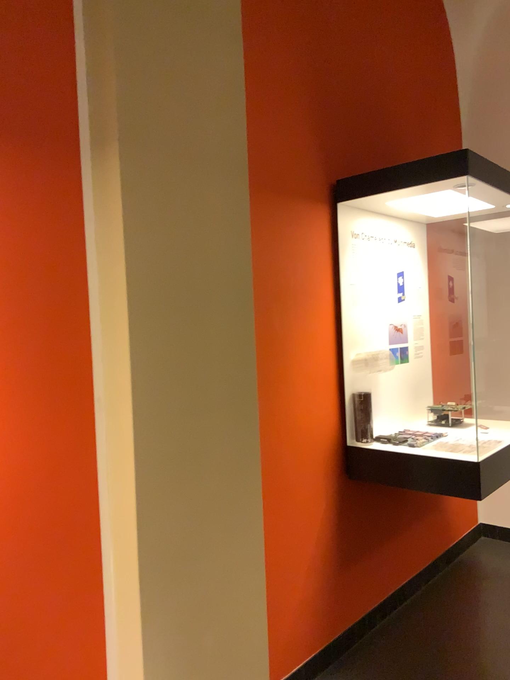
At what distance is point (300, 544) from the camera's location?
2273 mm

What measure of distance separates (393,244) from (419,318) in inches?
19.3

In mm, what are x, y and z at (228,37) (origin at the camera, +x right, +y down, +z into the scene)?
(-85, -983, 1887)

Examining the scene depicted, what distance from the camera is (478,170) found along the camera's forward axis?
2.19 meters

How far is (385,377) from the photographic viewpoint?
9.18ft

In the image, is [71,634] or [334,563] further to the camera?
[334,563]

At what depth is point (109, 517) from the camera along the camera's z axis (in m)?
1.62

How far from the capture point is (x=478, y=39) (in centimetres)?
361

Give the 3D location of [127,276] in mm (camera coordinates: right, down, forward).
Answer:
(-348, -155, 1563)

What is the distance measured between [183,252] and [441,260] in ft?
6.13

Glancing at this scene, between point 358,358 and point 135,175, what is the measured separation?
144 cm

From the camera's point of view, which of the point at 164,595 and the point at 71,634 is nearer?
the point at 71,634

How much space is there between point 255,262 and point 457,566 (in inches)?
88.9

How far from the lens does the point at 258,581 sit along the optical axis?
6.27 ft

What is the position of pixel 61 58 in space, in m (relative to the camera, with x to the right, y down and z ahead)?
(-0.52, -0.74, 1.54)

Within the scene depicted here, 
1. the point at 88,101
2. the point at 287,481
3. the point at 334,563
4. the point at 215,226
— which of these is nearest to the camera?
the point at 88,101

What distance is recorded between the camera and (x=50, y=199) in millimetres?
1514

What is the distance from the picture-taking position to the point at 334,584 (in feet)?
8.06

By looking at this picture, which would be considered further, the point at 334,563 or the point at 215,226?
the point at 334,563

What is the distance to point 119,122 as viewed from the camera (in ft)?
5.12

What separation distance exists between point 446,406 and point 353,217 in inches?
42.9

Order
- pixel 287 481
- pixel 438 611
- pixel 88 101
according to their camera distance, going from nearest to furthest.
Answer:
pixel 88 101 < pixel 287 481 < pixel 438 611

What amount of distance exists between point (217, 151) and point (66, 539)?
124cm
